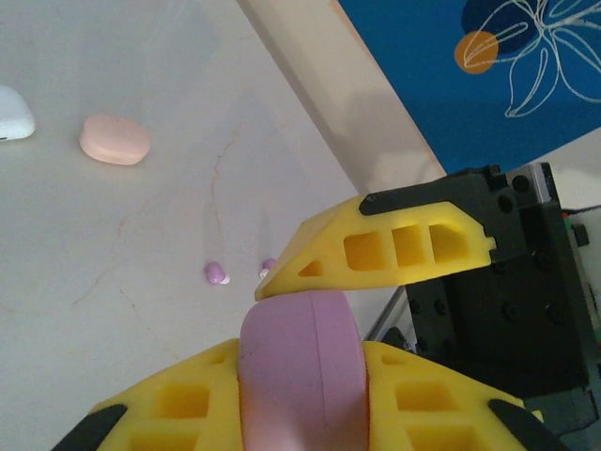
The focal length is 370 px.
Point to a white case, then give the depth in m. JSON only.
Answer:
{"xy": [9, 115], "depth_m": 0.282}

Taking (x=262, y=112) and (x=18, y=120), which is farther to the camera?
(x=262, y=112)

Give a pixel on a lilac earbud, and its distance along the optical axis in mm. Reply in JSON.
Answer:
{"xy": [217, 273], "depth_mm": 365}

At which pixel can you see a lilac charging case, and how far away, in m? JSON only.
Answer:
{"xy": [300, 329], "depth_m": 0.074}

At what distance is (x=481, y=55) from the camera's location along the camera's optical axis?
1.846ft

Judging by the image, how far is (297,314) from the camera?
0.253 ft

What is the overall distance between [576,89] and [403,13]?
0.924ft

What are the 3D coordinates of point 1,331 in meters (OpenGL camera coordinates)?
(-0.197, -0.070, -0.241)

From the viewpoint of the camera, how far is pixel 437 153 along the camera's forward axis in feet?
2.11

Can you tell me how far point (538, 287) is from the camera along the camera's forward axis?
0.11 meters

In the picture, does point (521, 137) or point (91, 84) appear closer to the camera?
point (91, 84)

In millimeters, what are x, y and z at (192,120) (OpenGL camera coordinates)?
(-132, 127, -447)

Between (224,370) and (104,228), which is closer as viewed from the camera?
(224,370)

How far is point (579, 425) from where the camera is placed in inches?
3.86

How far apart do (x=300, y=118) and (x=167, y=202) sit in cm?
33.2

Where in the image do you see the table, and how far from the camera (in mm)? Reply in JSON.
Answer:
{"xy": [113, 282], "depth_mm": 302}

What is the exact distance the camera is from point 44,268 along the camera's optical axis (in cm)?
27.3

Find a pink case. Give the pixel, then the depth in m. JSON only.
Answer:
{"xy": [115, 140], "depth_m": 0.332}

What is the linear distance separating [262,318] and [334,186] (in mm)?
546

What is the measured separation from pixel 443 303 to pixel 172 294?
0.26m

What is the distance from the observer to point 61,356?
257 mm

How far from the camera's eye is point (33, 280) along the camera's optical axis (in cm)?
26.5
